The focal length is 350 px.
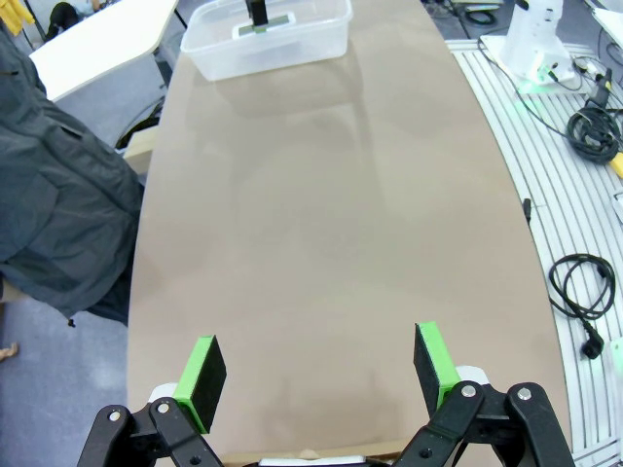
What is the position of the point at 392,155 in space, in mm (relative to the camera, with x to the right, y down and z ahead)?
(119, -128, 521)

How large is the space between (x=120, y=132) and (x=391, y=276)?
7.543 feet

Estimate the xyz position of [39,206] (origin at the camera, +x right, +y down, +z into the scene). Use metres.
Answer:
(-0.452, -0.054, 0.454)

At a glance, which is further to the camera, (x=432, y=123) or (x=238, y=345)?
(x=432, y=123)

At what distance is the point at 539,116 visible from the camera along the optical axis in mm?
674

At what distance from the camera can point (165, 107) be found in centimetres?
65.4

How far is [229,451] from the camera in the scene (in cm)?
38.4

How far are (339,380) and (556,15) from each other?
33.22 inches

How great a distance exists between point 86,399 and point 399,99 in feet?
5.805

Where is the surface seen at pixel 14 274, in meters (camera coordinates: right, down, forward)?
(-0.534, 0.063, 0.462)

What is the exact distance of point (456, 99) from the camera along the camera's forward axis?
1.807 ft

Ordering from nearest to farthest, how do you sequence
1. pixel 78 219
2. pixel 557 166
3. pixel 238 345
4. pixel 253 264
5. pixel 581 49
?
pixel 238 345 < pixel 253 264 < pixel 78 219 < pixel 557 166 < pixel 581 49

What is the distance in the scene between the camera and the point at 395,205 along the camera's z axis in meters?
0.487

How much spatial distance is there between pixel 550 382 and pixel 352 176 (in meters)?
0.402

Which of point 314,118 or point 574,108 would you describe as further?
point 574,108

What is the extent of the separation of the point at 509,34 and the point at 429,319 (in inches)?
29.55

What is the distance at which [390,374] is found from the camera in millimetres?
398

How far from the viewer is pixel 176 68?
709 millimetres

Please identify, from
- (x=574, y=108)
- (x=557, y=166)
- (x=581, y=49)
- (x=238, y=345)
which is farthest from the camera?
(x=581, y=49)

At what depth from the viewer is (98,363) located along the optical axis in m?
1.390

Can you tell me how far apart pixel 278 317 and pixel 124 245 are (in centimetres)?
39.0

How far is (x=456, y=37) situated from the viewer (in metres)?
1.840

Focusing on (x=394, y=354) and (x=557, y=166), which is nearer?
(x=394, y=354)
